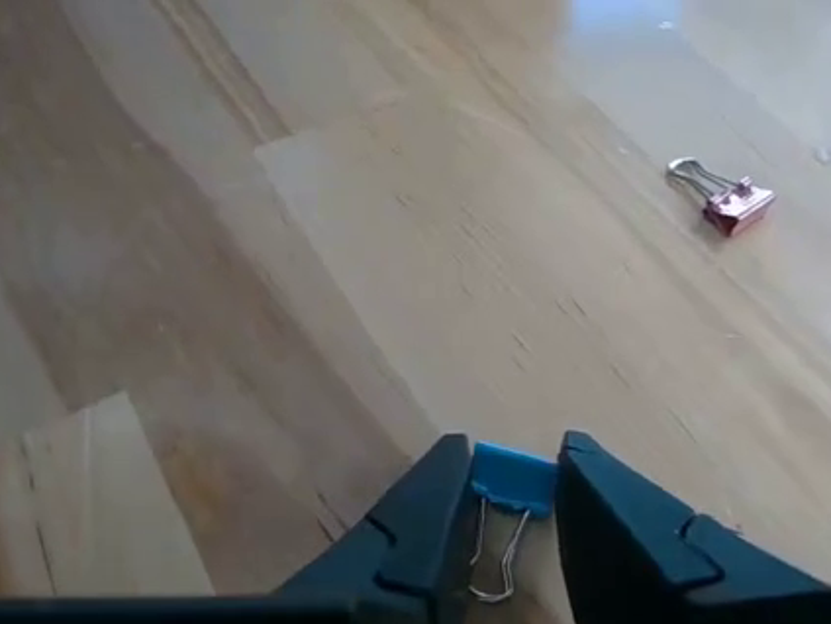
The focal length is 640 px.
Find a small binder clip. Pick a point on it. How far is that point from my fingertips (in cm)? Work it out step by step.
Where the fingertips would meet: pixel (517, 465), depth ≈ 10.9 cm
Small binder clip: pixel (737, 199), depth ≈ 13.3 cm
Forward = object depth - fingertip depth = 13.3 - 10.9 = 2.4 cm
Right of the fingertips ≈ 4.9 cm
Down from the fingertips ≈ -5.1 cm
Straight-line distance = sqrt(forward^2 + right^2 + down^2) = sqrt(2.4^2 + 4.9^2 + (-5.1)^2) = 7.5 cm
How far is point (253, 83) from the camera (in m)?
0.14
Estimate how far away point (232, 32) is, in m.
0.14
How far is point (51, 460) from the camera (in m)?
0.09
